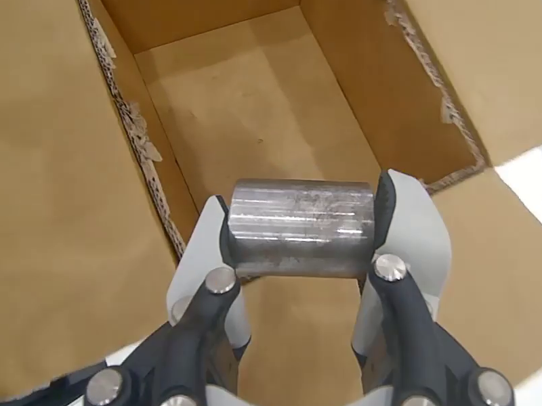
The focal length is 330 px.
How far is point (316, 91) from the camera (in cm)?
40.5
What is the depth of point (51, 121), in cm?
19.6
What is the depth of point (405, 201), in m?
0.100
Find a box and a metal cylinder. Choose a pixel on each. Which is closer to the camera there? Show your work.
Box: at (225, 11), depth ≈ 37.4 cm
Metal cylinder: at (307, 229), depth ≈ 10.7 cm
Compare the depths: 10.7 < 37.4
Answer: metal cylinder
